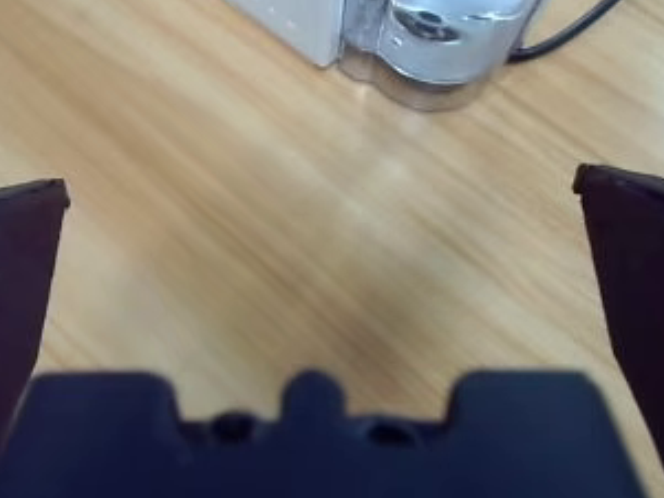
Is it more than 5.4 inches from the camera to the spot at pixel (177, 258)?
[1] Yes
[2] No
[1]
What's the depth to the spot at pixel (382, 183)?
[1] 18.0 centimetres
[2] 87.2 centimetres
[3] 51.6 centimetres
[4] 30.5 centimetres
[4]
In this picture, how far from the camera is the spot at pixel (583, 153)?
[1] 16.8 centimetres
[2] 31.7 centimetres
[2]
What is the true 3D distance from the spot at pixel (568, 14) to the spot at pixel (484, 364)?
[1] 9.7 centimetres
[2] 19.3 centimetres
[2]
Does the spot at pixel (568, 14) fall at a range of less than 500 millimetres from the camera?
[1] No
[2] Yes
[2]
